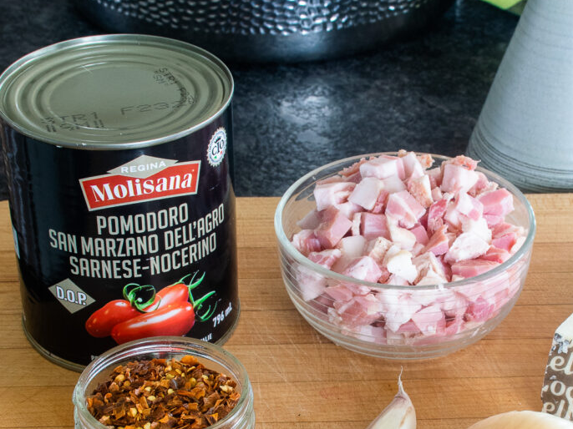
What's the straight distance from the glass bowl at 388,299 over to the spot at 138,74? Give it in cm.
14.6 cm

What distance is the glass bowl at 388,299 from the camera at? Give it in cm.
65.1 cm

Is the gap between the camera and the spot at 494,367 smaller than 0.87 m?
Yes

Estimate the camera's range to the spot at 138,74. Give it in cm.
64.4 cm

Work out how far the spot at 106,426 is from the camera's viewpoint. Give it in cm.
57.5 cm

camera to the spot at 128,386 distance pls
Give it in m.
0.603 m

